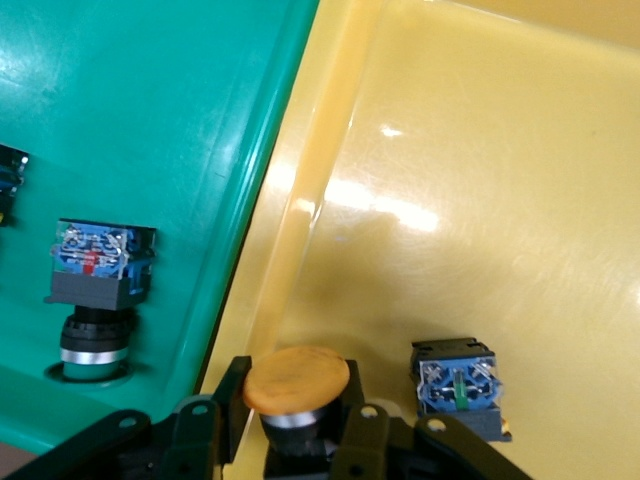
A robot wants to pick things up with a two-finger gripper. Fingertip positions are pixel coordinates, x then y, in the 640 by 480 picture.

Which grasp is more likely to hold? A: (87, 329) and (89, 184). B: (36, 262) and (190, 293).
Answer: B

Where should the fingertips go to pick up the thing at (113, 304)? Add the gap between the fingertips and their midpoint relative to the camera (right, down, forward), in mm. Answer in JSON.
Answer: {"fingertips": [[41, 245], [189, 275]], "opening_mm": 79, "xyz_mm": [-105, 9, 195]}

